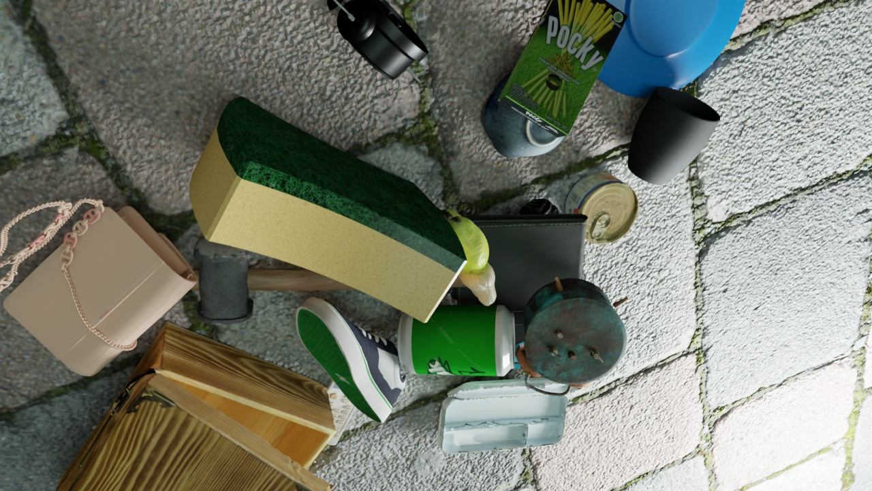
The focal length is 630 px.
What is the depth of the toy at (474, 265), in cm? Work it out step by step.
Edge pixels: (463, 216), (485, 305)
True span ≈ 10.4 cm
Span in pixels = √((485 - 463)² + (305 - 216)²) = 92 px
Distance from the camera = focal length · true span / span in pixels = 630 · 10.4 / 92 = 71.2 cm
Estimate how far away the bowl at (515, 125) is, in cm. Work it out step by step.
Edge pixels: (495, 88), (551, 150)
True span ≈ 9.6 cm
Span in pixels = √((551 - 495)² + (150 - 88)²) = 84 px
Distance from the camera = focal length · true span / span in pixels = 630 · 9.6 / 84 = 72.0 cm
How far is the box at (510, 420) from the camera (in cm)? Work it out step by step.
Edge pixels: (439, 419), (565, 409)
True span ≈ 18.6 cm
Span in pixels = √((565 - 439)² + (419 - 409)²) = 126 px
Distance from the camera = focal length · true span / span in pixels = 630 · 18.6 / 126 = 93.0 cm
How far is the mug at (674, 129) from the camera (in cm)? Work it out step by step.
Edge pixels: (692, 95), (643, 180)
True span ≈ 12.1 cm
Span in pixels = √((692 - 643)² + (180 - 95)²) = 98 px
Distance from the camera = focal length · true span / span in pixels = 630 · 12.1 / 98 = 77.8 cm
